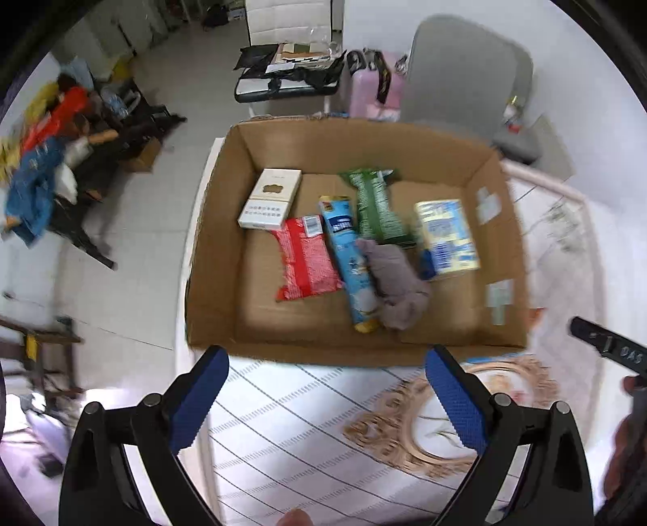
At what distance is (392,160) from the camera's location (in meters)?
0.291

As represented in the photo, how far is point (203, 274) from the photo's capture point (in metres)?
0.215

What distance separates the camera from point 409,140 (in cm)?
25.2

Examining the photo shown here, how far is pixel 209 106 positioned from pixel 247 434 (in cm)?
183.0

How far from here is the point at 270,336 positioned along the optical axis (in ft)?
0.928

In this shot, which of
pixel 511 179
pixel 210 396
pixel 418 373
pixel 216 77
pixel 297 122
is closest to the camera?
pixel 210 396

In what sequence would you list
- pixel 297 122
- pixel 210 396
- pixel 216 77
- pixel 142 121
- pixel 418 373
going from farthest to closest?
pixel 216 77
pixel 142 121
pixel 418 373
pixel 297 122
pixel 210 396

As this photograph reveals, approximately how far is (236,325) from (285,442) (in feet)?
0.540

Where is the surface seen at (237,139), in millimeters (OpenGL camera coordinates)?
(-105, 161, -250)

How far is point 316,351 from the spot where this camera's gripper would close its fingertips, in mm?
115

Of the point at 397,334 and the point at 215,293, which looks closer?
the point at 215,293

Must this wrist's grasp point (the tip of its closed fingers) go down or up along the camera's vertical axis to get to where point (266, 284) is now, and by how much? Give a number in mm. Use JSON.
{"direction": "up", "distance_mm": 24}

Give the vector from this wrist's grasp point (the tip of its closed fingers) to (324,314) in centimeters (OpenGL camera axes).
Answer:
(-0.2, -1.1, -15.8)

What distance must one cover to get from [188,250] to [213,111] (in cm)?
150.6

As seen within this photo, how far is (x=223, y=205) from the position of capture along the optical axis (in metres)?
0.246

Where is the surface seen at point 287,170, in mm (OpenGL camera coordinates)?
(-52, 144, -317)

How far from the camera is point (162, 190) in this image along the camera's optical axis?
1.132m

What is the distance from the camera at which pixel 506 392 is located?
10.62 inches

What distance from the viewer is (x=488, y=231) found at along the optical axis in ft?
0.876

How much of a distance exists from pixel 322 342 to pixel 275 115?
141.4cm

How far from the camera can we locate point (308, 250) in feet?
0.909

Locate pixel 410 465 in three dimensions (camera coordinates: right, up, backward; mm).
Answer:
(117, -263, -254)

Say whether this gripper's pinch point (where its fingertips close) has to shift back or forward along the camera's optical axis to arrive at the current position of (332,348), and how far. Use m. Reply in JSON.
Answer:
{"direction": "forward", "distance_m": 0.132}

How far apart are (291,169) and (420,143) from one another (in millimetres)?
175

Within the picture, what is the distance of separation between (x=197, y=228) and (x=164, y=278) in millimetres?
1067

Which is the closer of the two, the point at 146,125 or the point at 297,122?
the point at 297,122

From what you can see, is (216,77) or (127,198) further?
(216,77)
